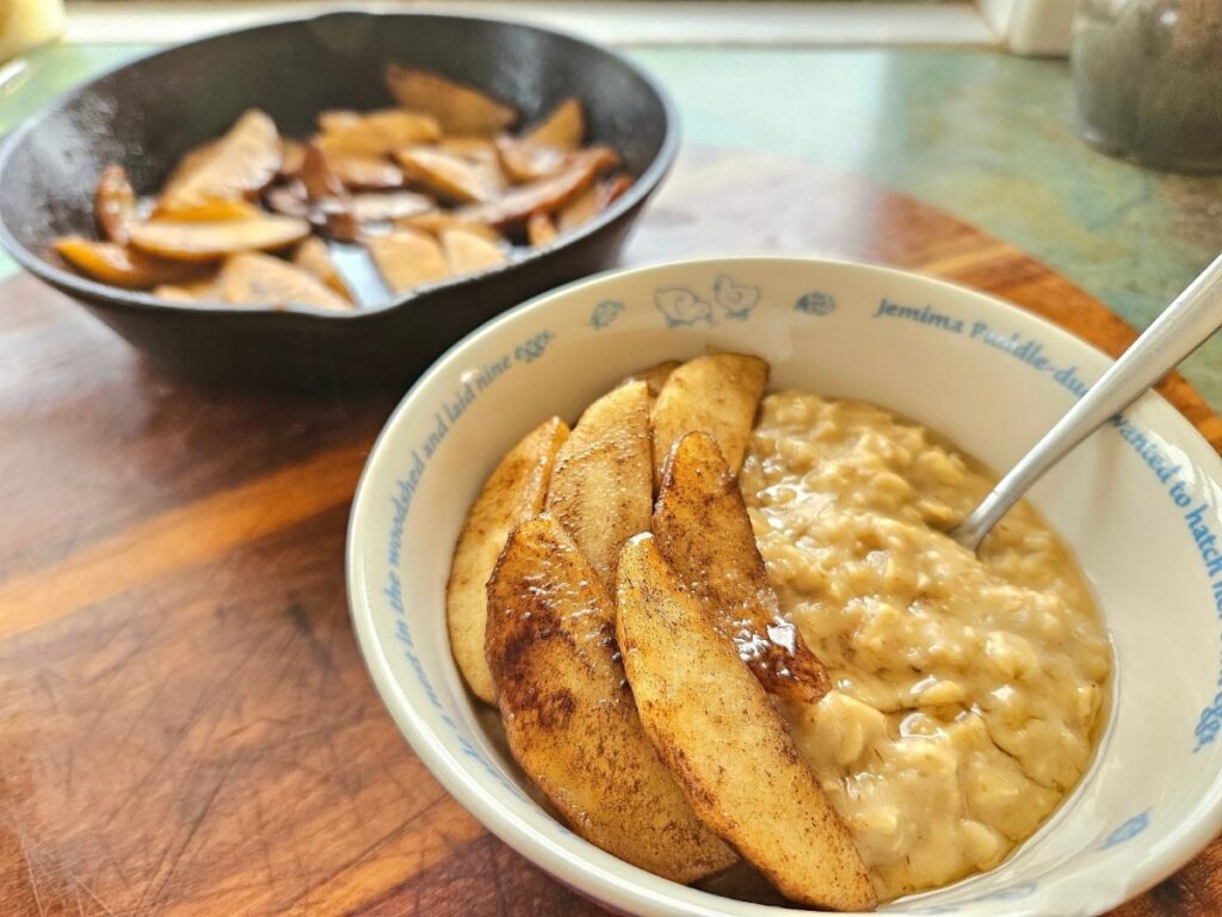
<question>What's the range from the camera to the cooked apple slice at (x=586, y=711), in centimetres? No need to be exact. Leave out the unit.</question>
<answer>25</answer>
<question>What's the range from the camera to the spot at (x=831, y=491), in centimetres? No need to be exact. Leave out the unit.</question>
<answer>31</answer>
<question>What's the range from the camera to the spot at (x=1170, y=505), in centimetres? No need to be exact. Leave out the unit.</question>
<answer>29</answer>
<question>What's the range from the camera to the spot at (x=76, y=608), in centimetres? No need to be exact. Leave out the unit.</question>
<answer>32</answer>
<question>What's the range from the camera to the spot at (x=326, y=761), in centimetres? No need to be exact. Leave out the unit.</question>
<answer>29</answer>
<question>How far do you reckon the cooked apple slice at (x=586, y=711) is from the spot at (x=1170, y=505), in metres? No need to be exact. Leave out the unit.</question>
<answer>0.12</answer>
